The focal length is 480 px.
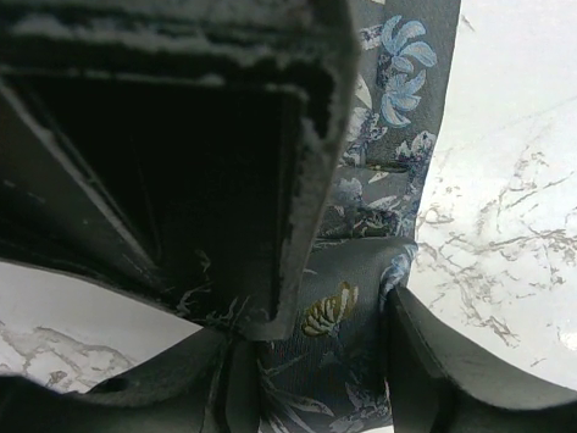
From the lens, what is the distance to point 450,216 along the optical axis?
0.520ft

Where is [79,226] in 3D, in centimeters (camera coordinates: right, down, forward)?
(-2.7, 0.1, 6.5)

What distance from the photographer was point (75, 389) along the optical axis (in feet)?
0.56

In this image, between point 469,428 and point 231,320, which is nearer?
point 469,428

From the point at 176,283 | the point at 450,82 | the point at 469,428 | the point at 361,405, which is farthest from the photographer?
the point at 450,82

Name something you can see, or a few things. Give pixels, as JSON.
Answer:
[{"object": "tie", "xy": [354, 359]}]

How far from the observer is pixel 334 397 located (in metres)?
0.12

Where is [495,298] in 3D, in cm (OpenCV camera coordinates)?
(7.6, 3.0, 16.9)

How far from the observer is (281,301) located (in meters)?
0.08

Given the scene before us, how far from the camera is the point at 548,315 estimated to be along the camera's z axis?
0.17 metres

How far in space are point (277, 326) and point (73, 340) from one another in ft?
0.33

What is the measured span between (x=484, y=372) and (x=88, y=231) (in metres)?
0.07

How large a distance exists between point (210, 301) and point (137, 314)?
87mm

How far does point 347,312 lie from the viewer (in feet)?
0.40

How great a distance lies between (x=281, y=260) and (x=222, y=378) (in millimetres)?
29

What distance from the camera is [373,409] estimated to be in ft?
0.41

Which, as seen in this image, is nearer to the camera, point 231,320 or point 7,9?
point 7,9

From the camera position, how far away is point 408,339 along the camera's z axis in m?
0.10
